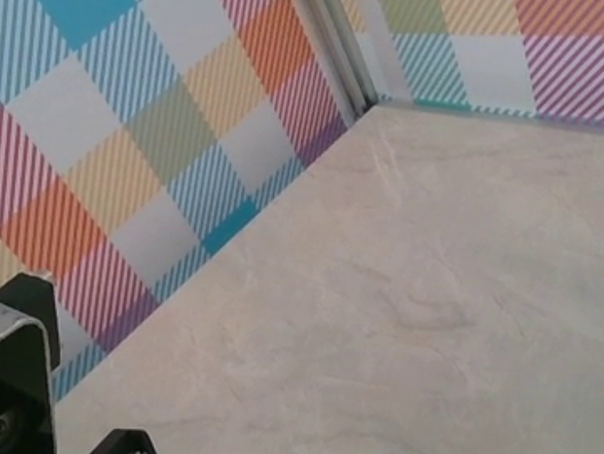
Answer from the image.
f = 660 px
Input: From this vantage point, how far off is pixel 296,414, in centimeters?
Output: 52.0
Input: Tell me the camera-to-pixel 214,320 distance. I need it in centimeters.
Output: 65.4
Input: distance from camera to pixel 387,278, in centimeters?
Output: 59.8
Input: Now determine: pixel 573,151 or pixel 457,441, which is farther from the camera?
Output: pixel 573,151
